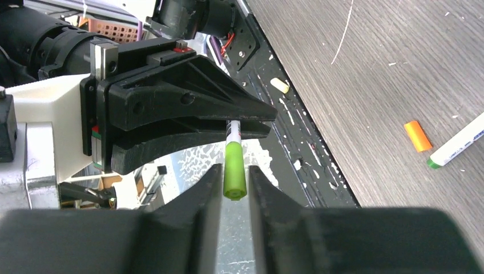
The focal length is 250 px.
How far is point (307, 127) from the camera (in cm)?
34.9
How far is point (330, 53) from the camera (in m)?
0.32
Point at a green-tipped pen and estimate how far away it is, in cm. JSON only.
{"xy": [459, 144], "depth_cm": 21.6}
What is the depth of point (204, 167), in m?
0.58
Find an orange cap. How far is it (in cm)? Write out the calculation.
Pixel: (418, 136)
Edges: (409, 121), (426, 151)
Size in pixels = √((426 − 409)² + (151 − 121)²) = 34 px
Actual size ≈ 3.2 cm
Distance = focal length × actual size / size in pixels = 250 × 3.2 / 34 = 23.5 cm
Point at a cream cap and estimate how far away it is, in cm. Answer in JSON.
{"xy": [279, 85], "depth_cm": 37.6}
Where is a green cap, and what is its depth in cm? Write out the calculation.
Pixel: (234, 172)
Edges: (225, 171), (244, 171)
Size in pixels = 244 − 225 = 19 px
Actual size ≈ 1.0 cm
Distance = focal length × actual size / size in pixels = 250 × 1.0 / 19 = 13.2 cm
